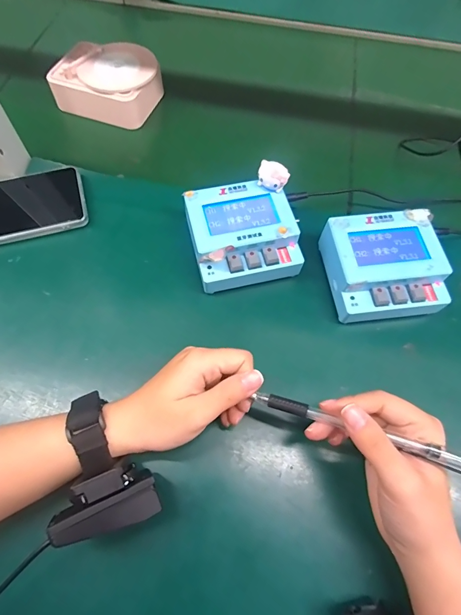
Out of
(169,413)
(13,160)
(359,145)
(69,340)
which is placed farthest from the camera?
(359,145)

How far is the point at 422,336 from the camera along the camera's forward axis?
34.3cm

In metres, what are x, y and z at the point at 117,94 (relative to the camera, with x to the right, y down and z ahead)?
(-0.142, -0.266, 0.438)

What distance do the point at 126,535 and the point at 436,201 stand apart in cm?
48.3

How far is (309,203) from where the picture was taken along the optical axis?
42.7 centimetres

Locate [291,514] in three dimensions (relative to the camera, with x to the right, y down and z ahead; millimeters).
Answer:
(49, 165, 280)

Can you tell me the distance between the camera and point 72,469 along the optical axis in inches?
9.81

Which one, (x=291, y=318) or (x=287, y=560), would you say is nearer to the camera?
(x=287, y=560)

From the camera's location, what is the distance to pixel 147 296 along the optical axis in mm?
356

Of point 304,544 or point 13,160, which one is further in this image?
point 13,160

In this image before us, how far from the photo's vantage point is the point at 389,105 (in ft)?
1.68

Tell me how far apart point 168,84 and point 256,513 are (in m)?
0.54

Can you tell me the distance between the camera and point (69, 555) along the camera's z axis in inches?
10.40

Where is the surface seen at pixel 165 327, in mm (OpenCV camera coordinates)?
(-64, 20, 345)

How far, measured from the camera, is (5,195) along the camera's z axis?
0.42 metres

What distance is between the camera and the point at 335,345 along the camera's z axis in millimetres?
343

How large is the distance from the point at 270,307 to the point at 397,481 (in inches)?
7.61

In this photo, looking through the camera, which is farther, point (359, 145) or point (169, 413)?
point (359, 145)

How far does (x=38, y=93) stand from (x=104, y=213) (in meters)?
0.30

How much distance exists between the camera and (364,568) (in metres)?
0.26

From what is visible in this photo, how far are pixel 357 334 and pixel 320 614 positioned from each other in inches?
8.74

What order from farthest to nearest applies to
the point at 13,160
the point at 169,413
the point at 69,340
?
1. the point at 13,160
2. the point at 69,340
3. the point at 169,413
